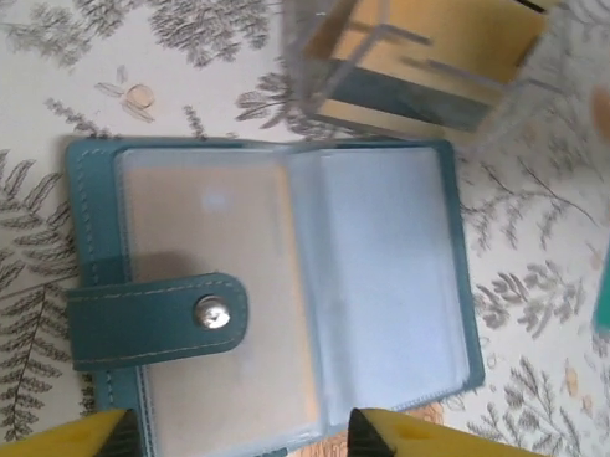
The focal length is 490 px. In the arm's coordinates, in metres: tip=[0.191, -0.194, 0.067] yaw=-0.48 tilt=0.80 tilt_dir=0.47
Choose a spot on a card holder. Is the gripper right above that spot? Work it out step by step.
Card holder: pixel (268, 316)
Going straight down, the gripper lands at: (155, 403)
Error right in the picture ~ 0.036 m
Error up in the picture ~ 0.024 m
Picture right, in the arm's axes = (cos(yaw), sin(yaw)) = (cos(-0.48), sin(-0.48)) = (0.887, -0.462)
Picture up, in the arm's axes = (-sin(yaw), cos(yaw)) = (0.462, 0.887)
Move = error right * picture right + error up * picture up = 0.036 * (0.887, -0.462) + 0.024 * (0.462, 0.887) = (0.043, 0.005) m
Goal = tip + move = (0.191, -0.194) + (0.043, 0.005) = (0.234, -0.189) m
Distance to move = sqrt(0.043**2 + 0.005**2) = 0.043 m
Lined up (within 0.02 m)? 0.043 >= 0.02, so no
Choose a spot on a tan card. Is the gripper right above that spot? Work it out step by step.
Tan card: pixel (237, 396)
Going straight down, the gripper lands at: (155, 403)
Error right in the picture ~ 0.025 m
Error up in the picture ~ 0.001 m
Picture right, in the arm's axes = (cos(yaw), sin(yaw)) = (cos(-0.48), sin(-0.48)) = (0.887, -0.462)
Picture up, in the arm's axes = (-sin(yaw), cos(yaw)) = (0.462, 0.887)
Move = error right * picture right + error up * picture up = 0.025 * (0.887, -0.462) + 0.001 * (0.462, 0.887) = (0.023, -0.011) m
Goal = tip + move = (0.191, -0.194) + (0.023, -0.011) = (0.214, -0.205) m
Distance to move = sqrt(0.023**2 + (-0.011)**2) = 0.025 m
Lined up (within 0.02 m)? 0.025 >= 0.02, so no
